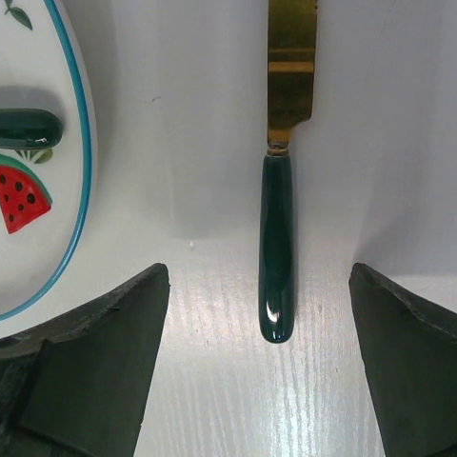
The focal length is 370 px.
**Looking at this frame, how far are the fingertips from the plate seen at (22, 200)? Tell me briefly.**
4.3 inches in a straight line.

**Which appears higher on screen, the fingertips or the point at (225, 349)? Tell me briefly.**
In the photo, the fingertips appear higher than the point at (225, 349).

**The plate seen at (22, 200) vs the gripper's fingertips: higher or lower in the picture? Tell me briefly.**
In the picture, the plate seen at (22, 200) appears higher than the gripper's fingertips.

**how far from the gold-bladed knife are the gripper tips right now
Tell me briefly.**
3.6 inches in a straight line.

